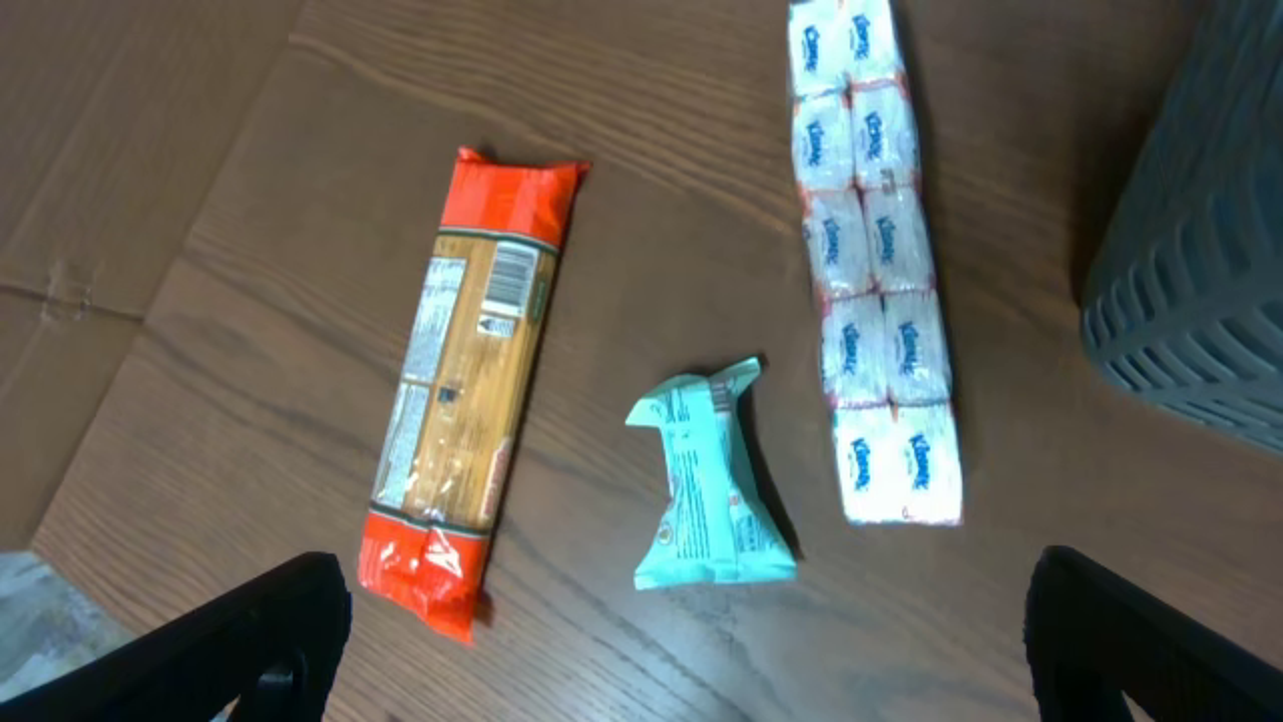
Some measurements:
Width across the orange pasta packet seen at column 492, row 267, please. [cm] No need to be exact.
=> Probably around 8 cm.
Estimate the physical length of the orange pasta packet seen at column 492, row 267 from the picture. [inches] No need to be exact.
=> 11 in.
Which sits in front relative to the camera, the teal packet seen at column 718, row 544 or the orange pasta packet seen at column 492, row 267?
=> The teal packet, I think.
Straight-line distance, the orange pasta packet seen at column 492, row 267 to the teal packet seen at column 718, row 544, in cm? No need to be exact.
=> I get 21 cm.
